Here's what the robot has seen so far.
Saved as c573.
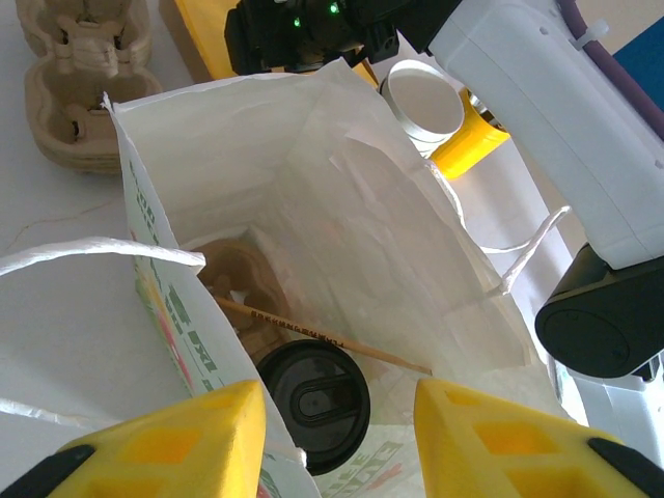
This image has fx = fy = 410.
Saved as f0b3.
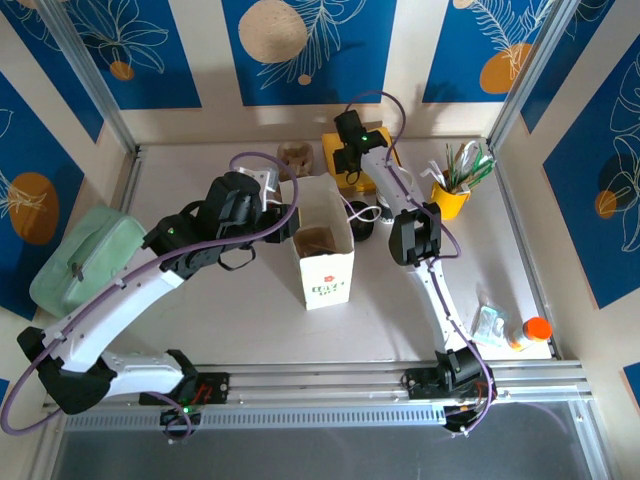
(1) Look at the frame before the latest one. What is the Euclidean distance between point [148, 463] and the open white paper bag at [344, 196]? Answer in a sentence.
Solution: The actual distance between point [148, 463] and the open white paper bag at [344, 196] is close to 0.21 metres.
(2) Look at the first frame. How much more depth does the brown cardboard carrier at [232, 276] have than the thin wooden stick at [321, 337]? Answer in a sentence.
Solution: Taking the thin wooden stick at [321, 337] as the reference, the brown cardboard carrier at [232, 276] is farther away by 0.09 metres.
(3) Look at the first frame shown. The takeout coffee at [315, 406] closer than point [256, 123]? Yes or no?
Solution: No.
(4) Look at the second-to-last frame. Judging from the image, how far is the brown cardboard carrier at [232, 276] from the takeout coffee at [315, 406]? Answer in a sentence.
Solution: The takeout coffee at [315, 406] lies at a distance from the brown cardboard carrier at [232, 276] of about 0.17 metres.
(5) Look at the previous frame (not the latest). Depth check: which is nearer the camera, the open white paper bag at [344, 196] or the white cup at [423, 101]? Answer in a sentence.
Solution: Of the open white paper bag at [344, 196] and the white cup at [423, 101], the lower depth value goes to the open white paper bag.
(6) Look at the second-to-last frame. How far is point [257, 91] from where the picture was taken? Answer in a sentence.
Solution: The estimated depth of point [257, 91] from the camera is 0.19 metres.
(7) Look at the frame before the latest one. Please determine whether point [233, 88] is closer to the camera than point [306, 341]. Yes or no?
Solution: Yes.
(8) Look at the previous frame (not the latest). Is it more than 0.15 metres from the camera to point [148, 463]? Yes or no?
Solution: No.
